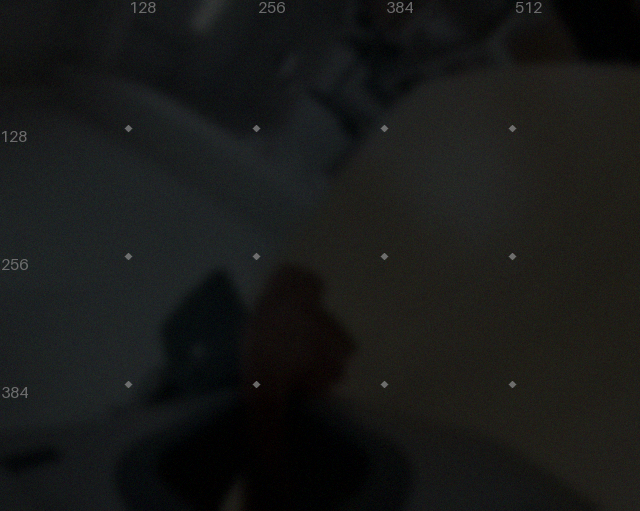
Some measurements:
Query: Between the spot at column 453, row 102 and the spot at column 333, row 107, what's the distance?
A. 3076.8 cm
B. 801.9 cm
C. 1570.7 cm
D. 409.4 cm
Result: D
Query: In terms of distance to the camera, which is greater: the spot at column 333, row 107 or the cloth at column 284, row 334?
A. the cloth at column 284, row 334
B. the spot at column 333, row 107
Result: B
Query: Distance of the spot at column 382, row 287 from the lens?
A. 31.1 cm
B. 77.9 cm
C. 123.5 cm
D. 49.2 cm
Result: A
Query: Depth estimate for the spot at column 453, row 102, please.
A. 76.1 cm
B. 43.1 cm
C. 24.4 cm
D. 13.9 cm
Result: B
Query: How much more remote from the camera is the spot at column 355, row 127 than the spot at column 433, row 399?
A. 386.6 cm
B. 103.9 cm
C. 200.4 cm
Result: A
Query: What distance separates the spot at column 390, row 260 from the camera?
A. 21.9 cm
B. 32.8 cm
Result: B
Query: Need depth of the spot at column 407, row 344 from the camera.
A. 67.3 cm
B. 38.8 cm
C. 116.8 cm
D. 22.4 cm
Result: D
